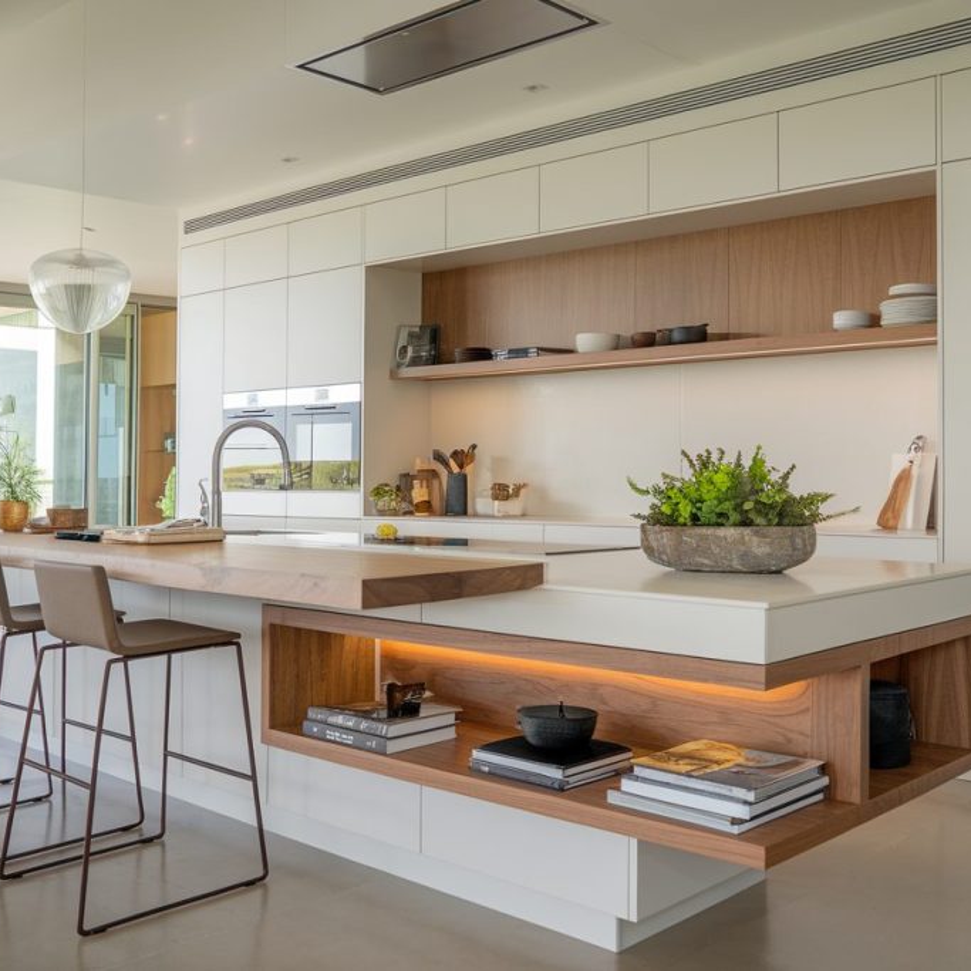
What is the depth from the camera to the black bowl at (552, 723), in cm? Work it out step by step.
Opposite edges: (517, 726), (596, 726)
Real size parallel to the image plane ≈ 16.7 cm
Size in the image = 596 - 517 = 79 px
Focal length ≈ 1130 px
Depth = focal length * real size / size in the image = 1130 * 16.7 / 79 = 238.9 cm
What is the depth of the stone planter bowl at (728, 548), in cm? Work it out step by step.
Opposite edges: (640, 547), (816, 549)
Real size parallel to the image plane ≈ 37.8 cm
Size in the image = sqrt((816 - 640)^2 + (549 - 547)^2) = 176 px
Depth = focal length * real size / size in the image = 1130 * 37.8 / 176 = 242.7 cm
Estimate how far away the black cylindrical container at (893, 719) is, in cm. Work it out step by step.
Opposite edges: (891, 681), (891, 769)
Real size parallel to the image plane ≈ 18.9 cm
Size in the image = 769 - 681 = 88 px
Depth = focal length * real size / size in the image = 1130 * 18.9 / 88 = 242.7 cm
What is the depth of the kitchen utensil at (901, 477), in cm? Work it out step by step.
Opposite edges: (920, 434), (888, 531)
Real size parallel to the image plane ≈ 39.3 cm
Size in the image = sqrt((920 - 888)^2 + (531 - 434)^2) = 102 px
Depth = focal length * real size / size in the image = 1130 * 39.3 / 102 = 435.4 cm
